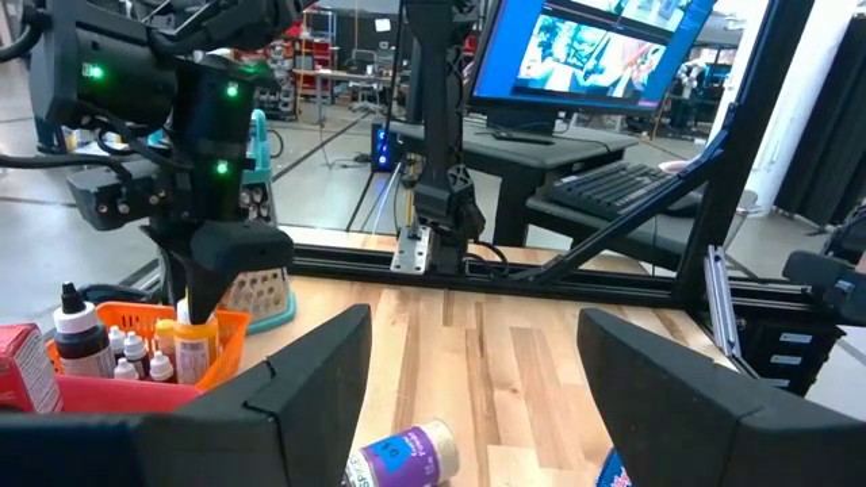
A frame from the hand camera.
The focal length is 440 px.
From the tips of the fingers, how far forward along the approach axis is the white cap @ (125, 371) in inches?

8.6

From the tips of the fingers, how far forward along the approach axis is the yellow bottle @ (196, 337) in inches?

9.1

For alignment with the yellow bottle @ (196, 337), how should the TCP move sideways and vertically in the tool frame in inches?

8.7 to the left and 5.8 down

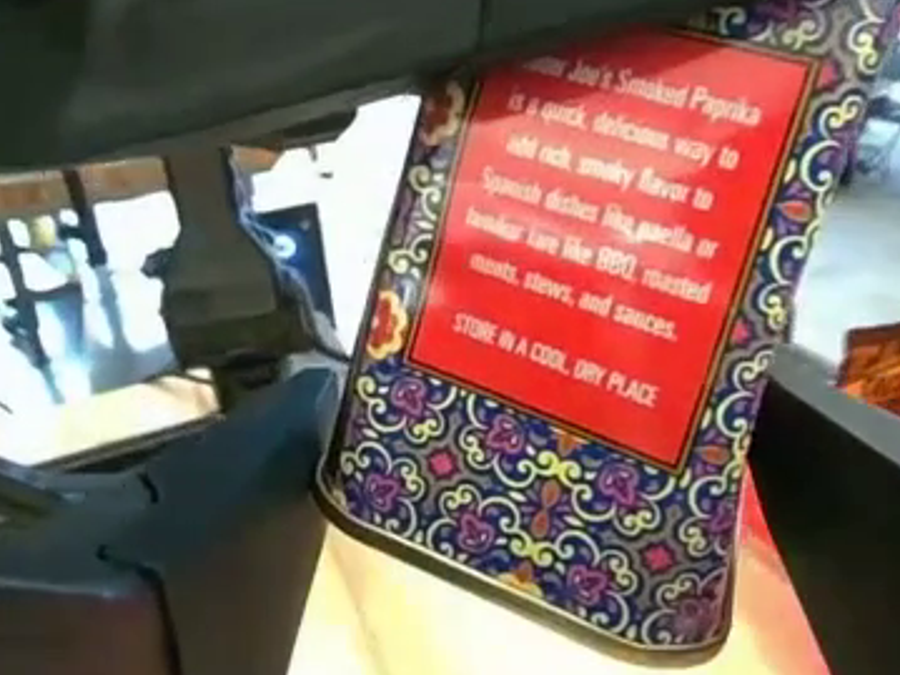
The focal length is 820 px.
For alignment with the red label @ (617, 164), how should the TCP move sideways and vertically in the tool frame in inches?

0.1 to the right and 1.5 up

